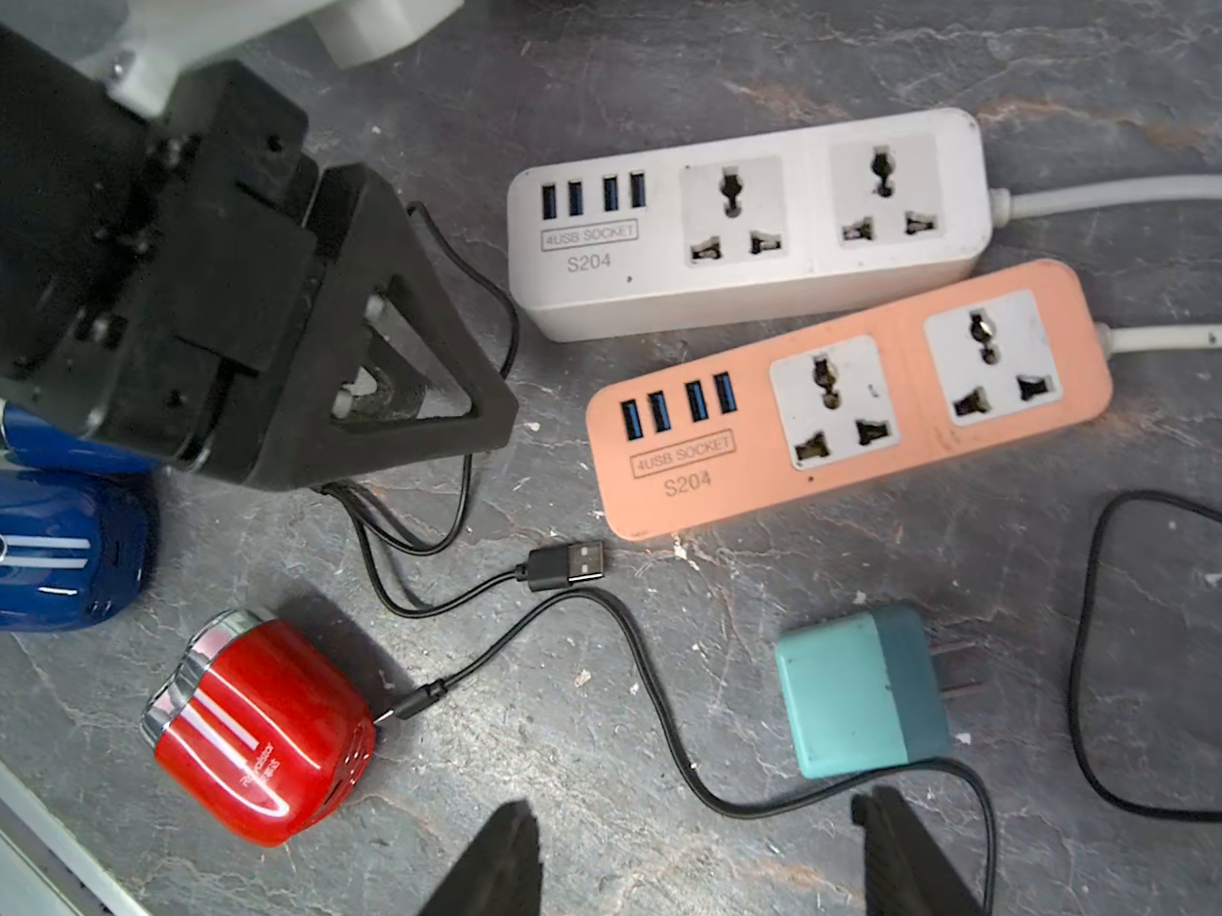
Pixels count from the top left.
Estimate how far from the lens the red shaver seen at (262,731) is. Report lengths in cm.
21.2 centimeters

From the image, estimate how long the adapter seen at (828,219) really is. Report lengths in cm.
15.8 centimeters

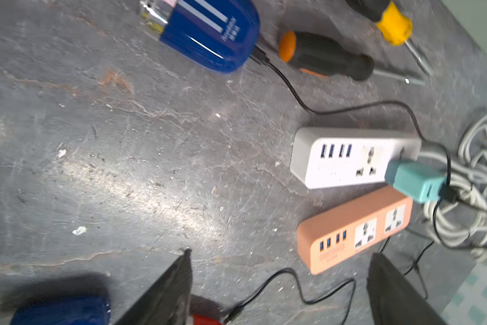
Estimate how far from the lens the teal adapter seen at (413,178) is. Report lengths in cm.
24.2 centimeters

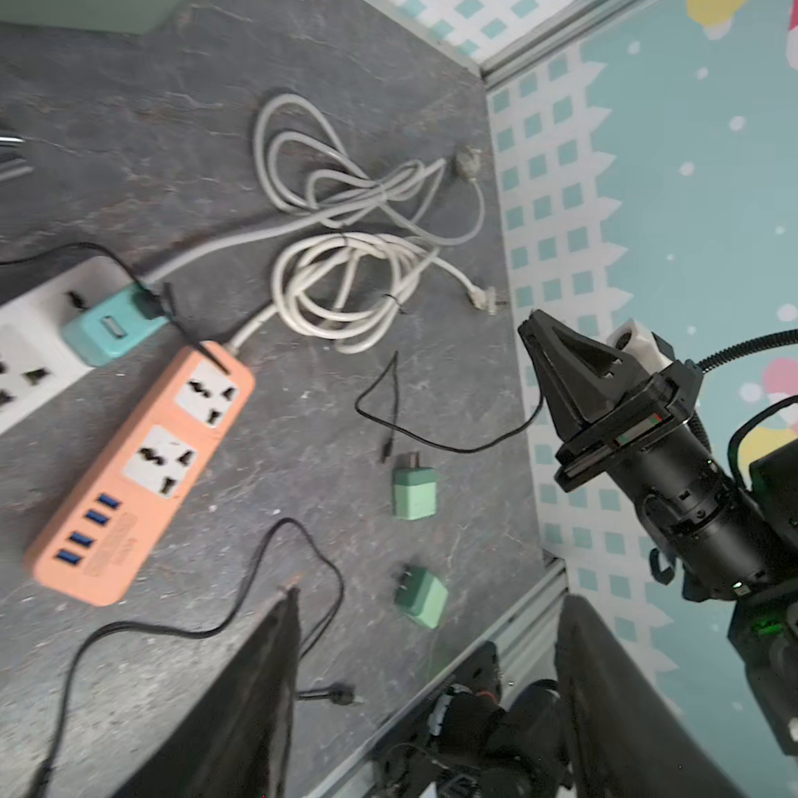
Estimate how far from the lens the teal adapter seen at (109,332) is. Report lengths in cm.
24.0 centimeters

